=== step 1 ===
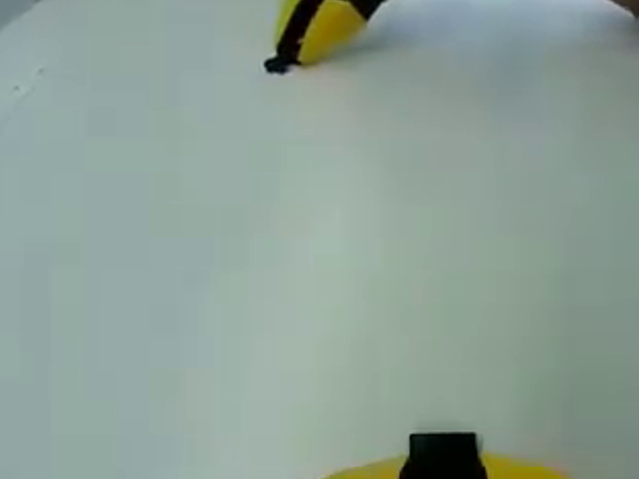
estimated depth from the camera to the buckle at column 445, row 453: 10.8 cm
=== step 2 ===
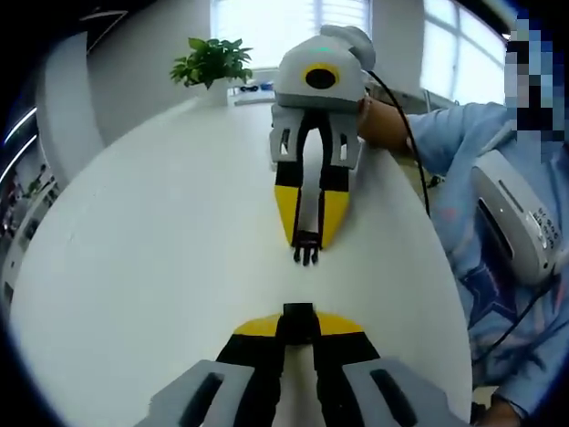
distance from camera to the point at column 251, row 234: 17.6 cm
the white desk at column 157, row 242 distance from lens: 17.3 cm
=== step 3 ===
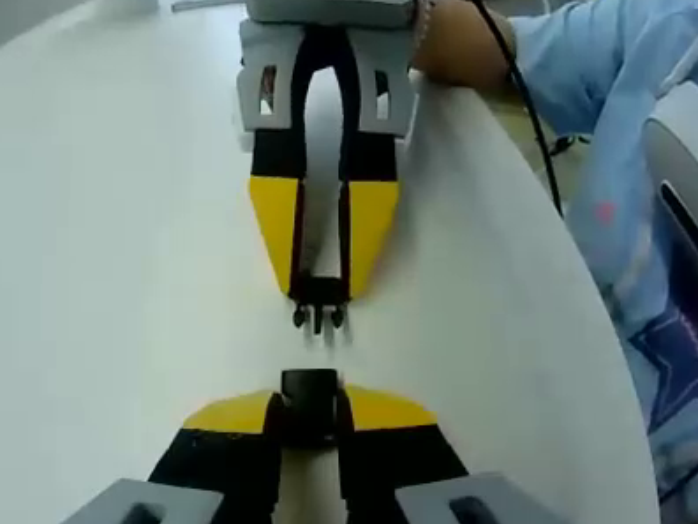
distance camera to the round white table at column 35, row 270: 14.7 cm
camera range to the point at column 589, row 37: 22.3 cm
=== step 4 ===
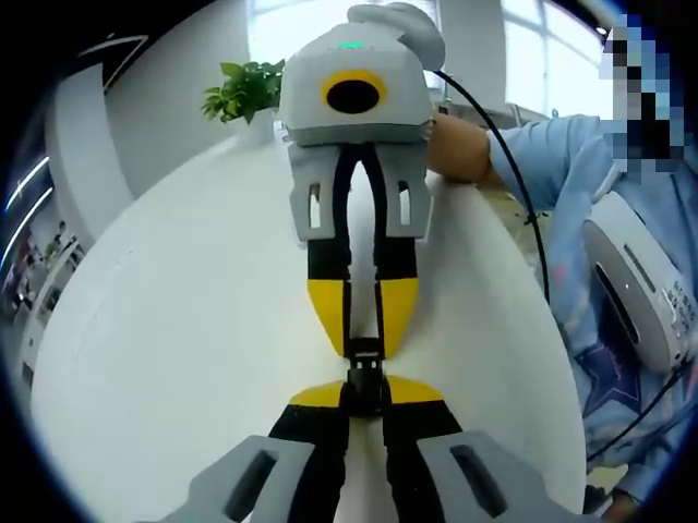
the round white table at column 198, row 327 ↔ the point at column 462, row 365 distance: 20.7 cm
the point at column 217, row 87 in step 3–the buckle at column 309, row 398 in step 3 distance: 28.2 cm
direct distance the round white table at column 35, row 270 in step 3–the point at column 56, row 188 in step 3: 7.7 cm
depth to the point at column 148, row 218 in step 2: 20.1 cm
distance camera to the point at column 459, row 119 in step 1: 21.7 cm
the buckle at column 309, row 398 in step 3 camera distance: 11.6 cm
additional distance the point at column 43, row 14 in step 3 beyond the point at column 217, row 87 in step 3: 87.0 cm
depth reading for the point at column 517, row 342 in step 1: 13.6 cm
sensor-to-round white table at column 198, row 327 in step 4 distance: 15.9 cm
